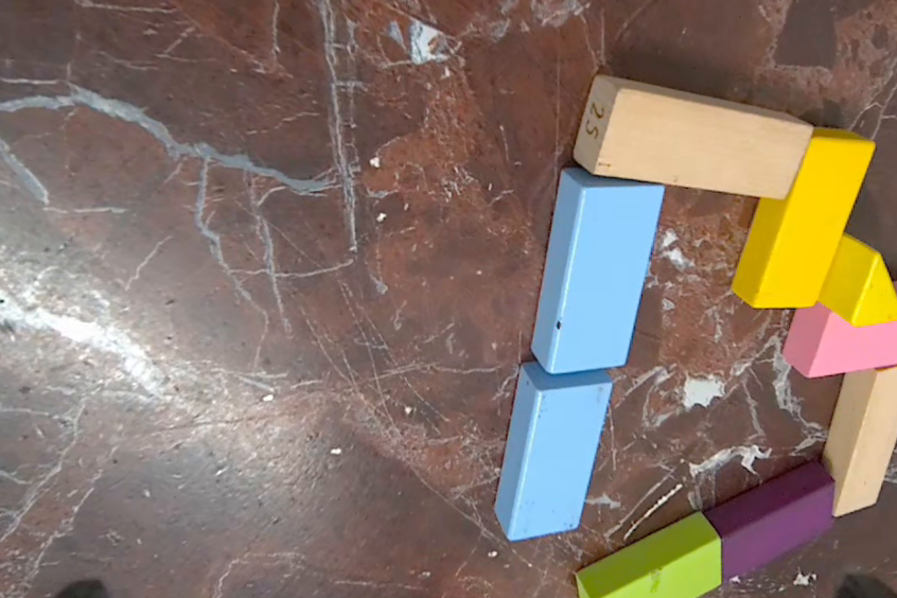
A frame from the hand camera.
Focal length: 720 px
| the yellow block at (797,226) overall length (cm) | 6.1 |
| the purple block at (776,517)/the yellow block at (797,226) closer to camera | yellow block |
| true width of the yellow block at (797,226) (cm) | 3.2 |
